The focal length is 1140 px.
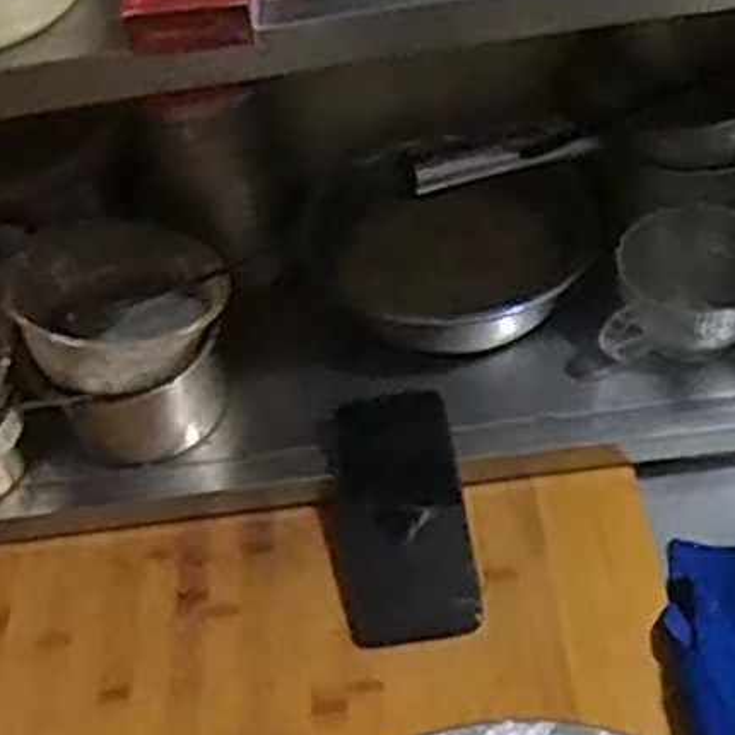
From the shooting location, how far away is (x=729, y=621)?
645 millimetres

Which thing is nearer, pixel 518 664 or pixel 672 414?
pixel 518 664

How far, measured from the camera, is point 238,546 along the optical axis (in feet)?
2.424

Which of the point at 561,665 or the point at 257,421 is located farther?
the point at 257,421

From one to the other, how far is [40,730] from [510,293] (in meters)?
0.425

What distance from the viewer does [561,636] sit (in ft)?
2.206

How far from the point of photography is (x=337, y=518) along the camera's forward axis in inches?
28.93

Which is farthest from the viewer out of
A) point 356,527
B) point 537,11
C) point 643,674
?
point 356,527

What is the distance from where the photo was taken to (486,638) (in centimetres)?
67.8

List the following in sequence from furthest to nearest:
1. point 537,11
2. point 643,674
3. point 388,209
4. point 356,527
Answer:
point 388,209 → point 356,527 → point 643,674 → point 537,11

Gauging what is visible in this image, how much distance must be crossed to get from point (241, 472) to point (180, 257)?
15.2cm

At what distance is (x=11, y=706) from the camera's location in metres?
0.676

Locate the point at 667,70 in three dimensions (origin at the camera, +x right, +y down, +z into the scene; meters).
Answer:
(0.217, -0.215, 0.835)

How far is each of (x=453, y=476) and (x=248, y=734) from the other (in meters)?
0.200

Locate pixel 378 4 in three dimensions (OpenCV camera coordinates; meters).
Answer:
(0.005, -0.165, 0.518)

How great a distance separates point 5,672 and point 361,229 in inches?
14.73

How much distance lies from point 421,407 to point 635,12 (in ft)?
0.976

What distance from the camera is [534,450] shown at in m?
0.746

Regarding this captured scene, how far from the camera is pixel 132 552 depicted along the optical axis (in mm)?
741

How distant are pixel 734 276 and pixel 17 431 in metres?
0.495

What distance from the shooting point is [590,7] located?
518 mm

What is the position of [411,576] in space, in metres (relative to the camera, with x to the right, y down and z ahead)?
(0.027, 0.129, 0.704)
